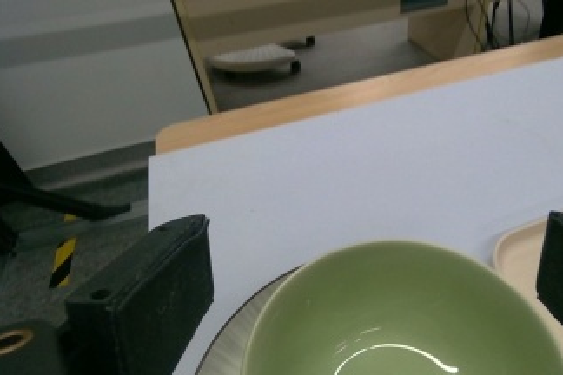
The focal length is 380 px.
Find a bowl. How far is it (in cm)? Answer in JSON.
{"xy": [398, 334], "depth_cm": 19.8}
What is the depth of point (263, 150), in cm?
36.9
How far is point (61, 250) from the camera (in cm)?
120.2
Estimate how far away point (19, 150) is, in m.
1.217
